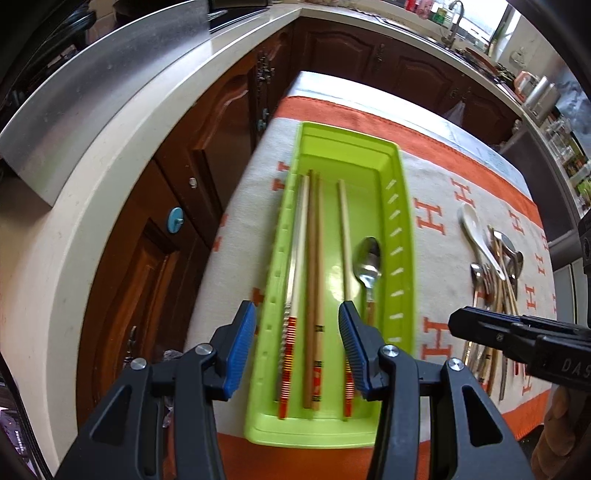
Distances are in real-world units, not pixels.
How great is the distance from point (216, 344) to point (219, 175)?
15.96 inches

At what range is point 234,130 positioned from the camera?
42.7 cm

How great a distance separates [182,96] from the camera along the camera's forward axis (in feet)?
0.584

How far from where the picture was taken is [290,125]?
28.1 cm

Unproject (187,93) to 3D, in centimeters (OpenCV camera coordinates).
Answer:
(-11.7, -17.3, 18.5)

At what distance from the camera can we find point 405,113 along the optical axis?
34.7 centimetres

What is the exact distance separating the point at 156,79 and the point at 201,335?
0.946 feet

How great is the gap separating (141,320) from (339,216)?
0.929ft

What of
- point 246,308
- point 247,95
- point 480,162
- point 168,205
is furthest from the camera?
point 247,95

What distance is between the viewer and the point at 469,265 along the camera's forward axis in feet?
0.763

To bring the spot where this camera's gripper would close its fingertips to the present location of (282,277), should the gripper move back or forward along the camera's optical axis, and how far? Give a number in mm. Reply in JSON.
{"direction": "forward", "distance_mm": 69}

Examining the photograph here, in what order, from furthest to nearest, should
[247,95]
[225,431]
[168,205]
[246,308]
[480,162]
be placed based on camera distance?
[247,95] > [480,162] > [168,205] > [225,431] > [246,308]

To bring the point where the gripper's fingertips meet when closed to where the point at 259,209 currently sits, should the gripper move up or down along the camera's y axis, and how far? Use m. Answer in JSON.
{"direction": "up", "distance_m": 0.077}

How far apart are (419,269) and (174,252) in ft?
1.101

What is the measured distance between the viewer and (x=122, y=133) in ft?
0.443

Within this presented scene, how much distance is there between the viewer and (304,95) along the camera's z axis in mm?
323

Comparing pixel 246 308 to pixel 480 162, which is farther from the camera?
pixel 480 162

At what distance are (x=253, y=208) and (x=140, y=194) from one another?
0.127 meters

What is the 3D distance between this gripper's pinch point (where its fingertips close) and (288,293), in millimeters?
64

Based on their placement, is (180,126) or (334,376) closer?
(334,376)

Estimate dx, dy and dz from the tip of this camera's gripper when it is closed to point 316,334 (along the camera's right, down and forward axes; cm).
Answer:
(1.9, 3.6, 5.2)

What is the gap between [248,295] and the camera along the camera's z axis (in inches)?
7.76

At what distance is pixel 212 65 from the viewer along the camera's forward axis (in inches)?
8.00

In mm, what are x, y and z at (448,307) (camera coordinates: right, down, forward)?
(175, 65, 209)

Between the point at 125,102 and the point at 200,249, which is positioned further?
the point at 200,249

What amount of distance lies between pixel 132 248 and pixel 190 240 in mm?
157

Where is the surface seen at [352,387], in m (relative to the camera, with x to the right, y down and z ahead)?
(0.051, 0.119, 0.168)
